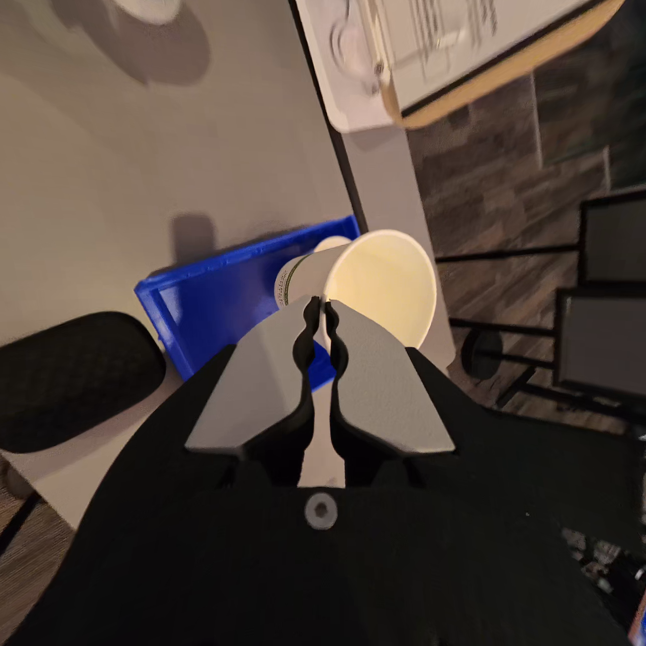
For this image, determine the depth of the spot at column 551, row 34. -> Approximately 10 in
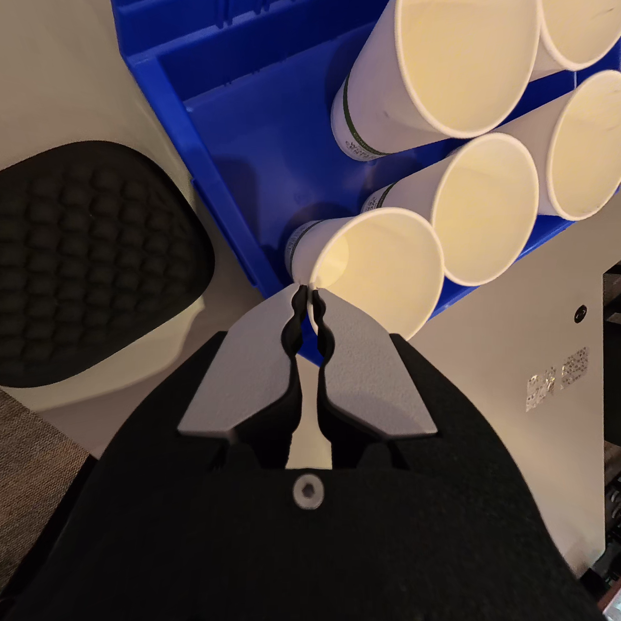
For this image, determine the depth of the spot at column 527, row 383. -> Approximately 19 in
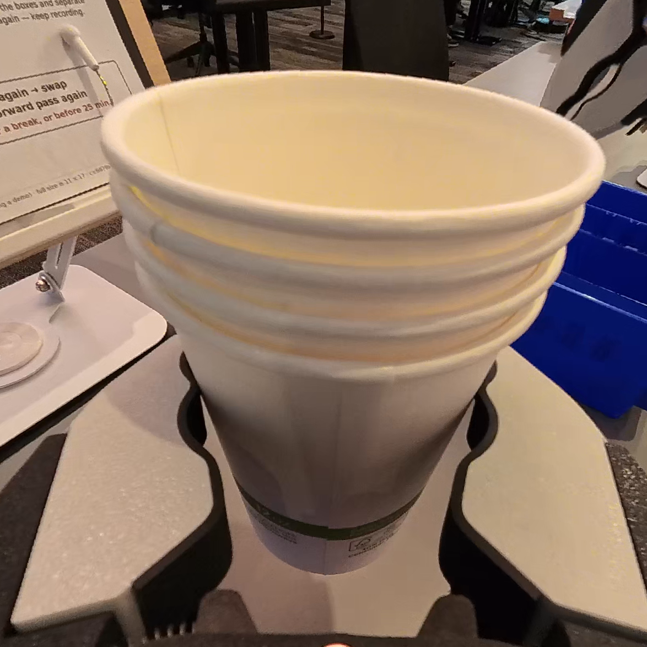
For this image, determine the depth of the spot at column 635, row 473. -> Approximately 3 in
